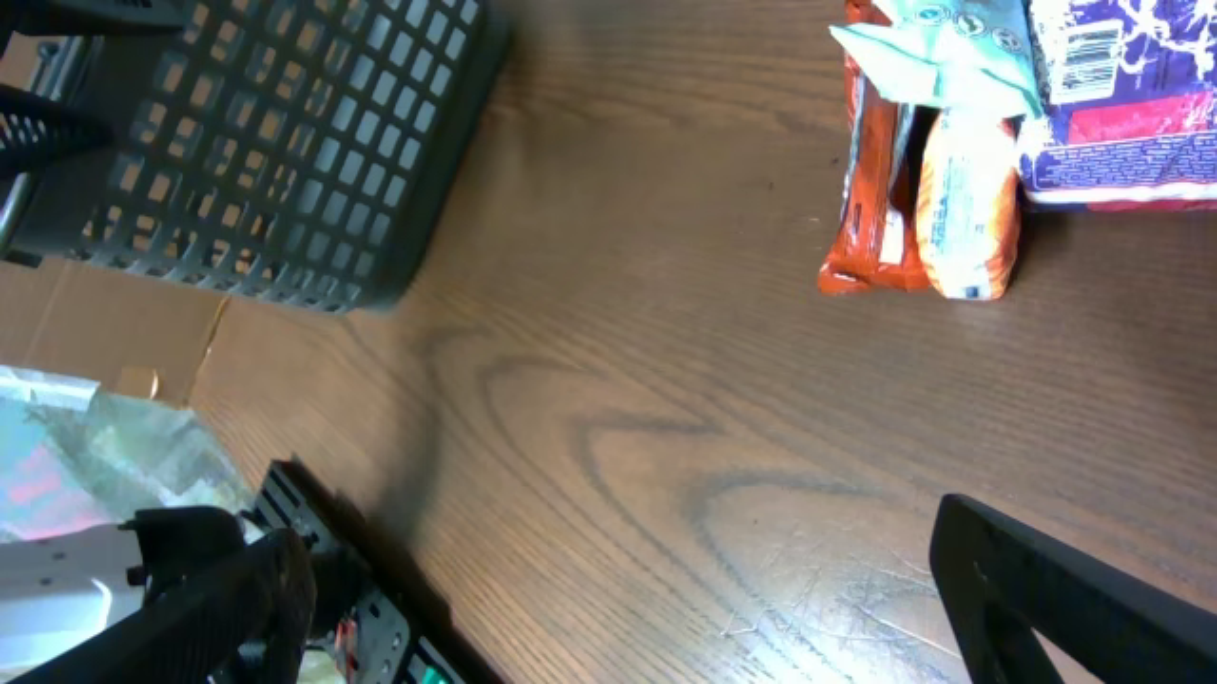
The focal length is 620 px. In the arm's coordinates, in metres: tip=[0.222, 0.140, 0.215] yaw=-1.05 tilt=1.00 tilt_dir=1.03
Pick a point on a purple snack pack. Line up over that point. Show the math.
Purple snack pack: at (1117, 152)
Where the gripper would land: (923, 589)
Error right in the image ≈ 0.101 m
Error up in the image ≈ 0.142 m
Image right, in the arm's axes = (cos(yaw), sin(yaw)) = (cos(-1.05), sin(-1.05)) = (0.498, -0.867)
Image up, in the arm's axes = (-sin(yaw), cos(yaw)) = (0.867, 0.498)
Move = error right × image right + error up × image up = 0.101 × (0.498, -0.867) + 0.142 × (0.867, 0.498) = (0.173, -0.017) m
Target = tip + move = (0.222, 0.140) + (0.173, -0.017) = (0.395, 0.123) m
Length of the move = √(0.173² + (-0.017)²) = 0.174 m
Lined up already (within 0.02 m)? 0.174 ≥ 0.02, so no
